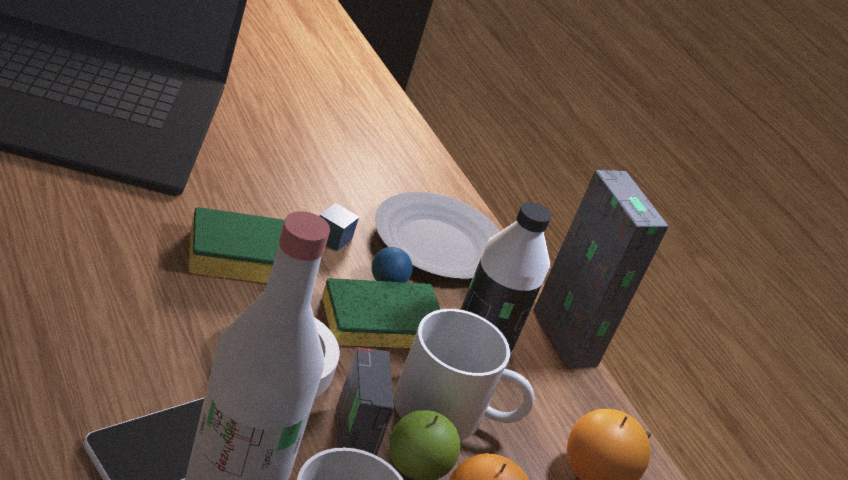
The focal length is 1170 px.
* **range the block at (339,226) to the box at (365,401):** 0.3 meters
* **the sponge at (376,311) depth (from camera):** 1.1 meters
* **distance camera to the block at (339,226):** 1.2 meters
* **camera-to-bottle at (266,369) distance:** 0.8 meters
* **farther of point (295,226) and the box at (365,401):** the box at (365,401)
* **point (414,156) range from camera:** 1.4 meters
